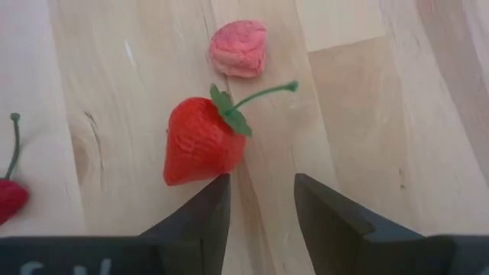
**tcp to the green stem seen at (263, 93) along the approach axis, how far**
1.6 inches

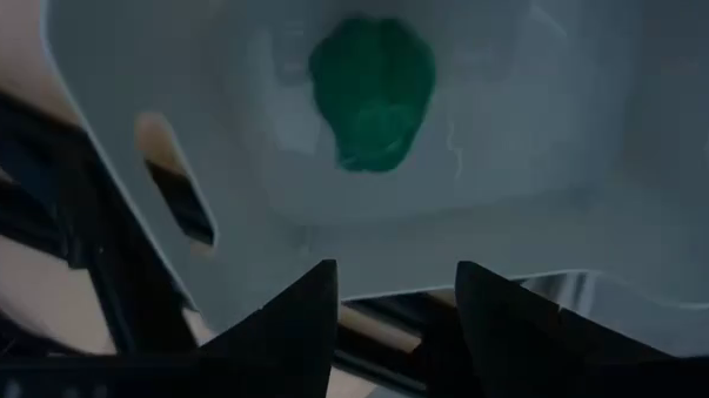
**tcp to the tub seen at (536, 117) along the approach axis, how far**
3.8 inches

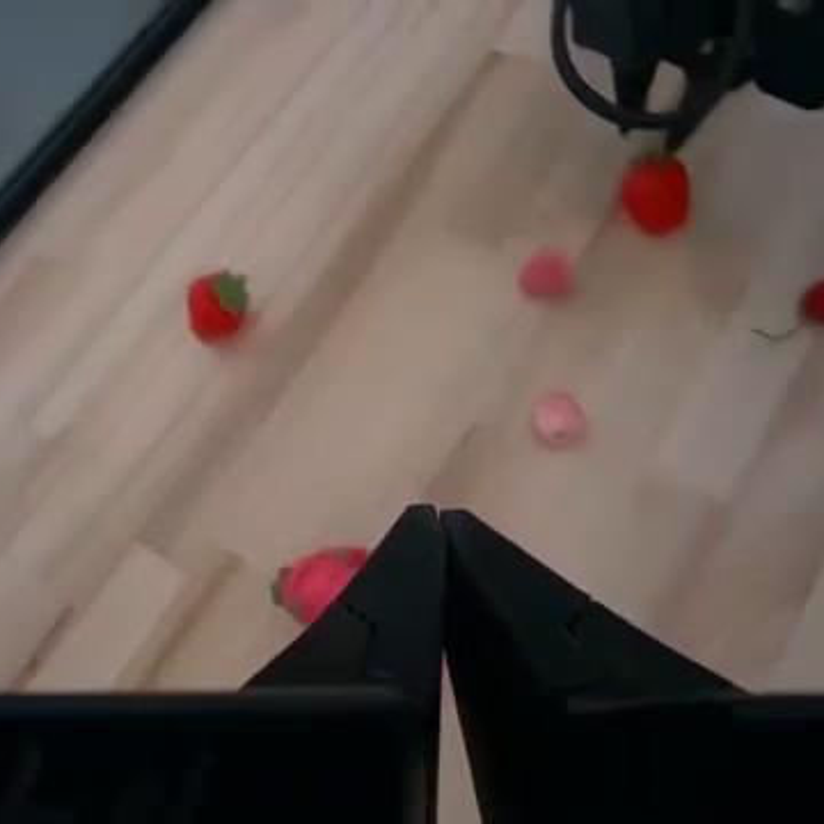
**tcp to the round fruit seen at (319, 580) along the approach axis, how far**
8.5 inches

